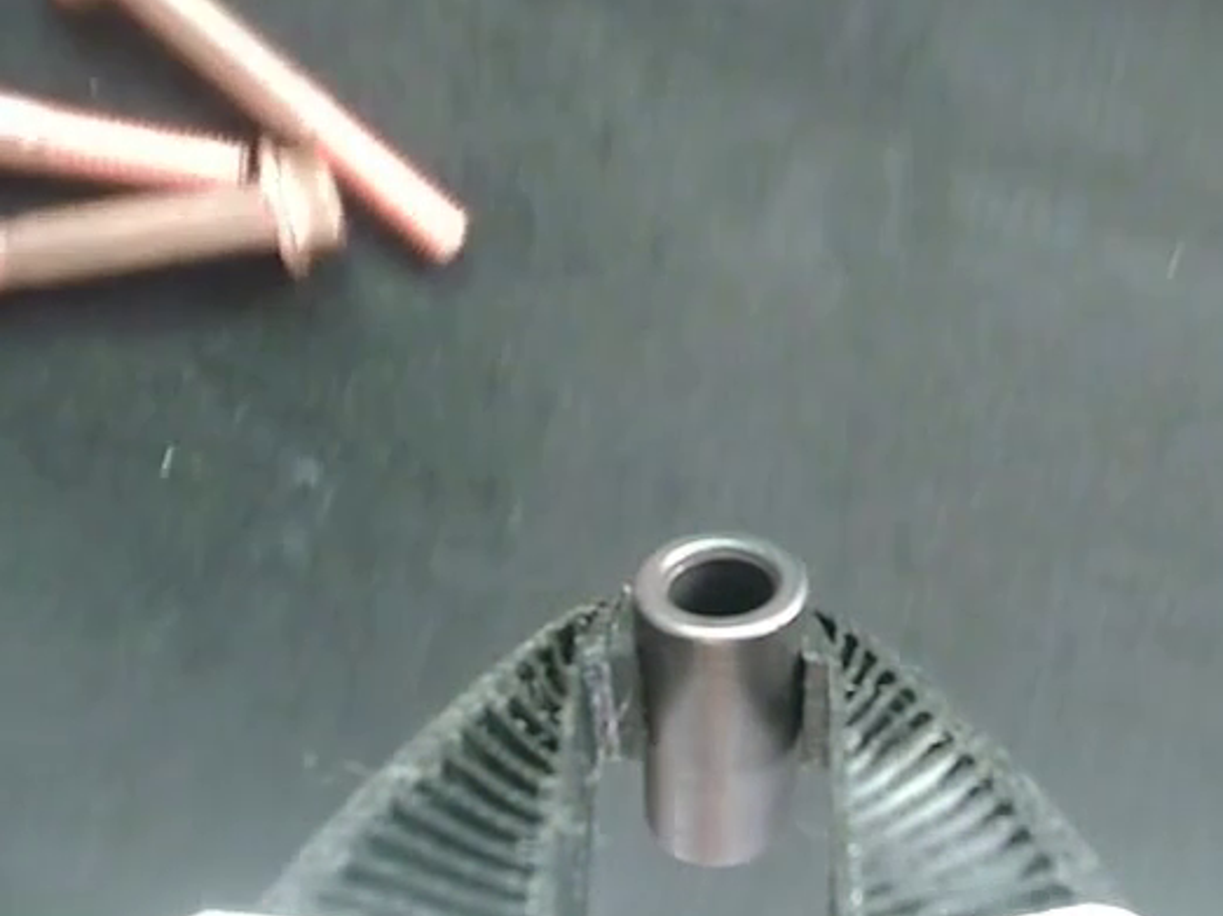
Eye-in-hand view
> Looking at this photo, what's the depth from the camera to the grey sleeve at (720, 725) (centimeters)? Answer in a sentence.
From where the picture was taken, the grey sleeve at (720, 725) is about 12.0 cm away.
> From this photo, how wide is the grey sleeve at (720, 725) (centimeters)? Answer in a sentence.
The true width of the grey sleeve at (720, 725) is 1.8 cm.
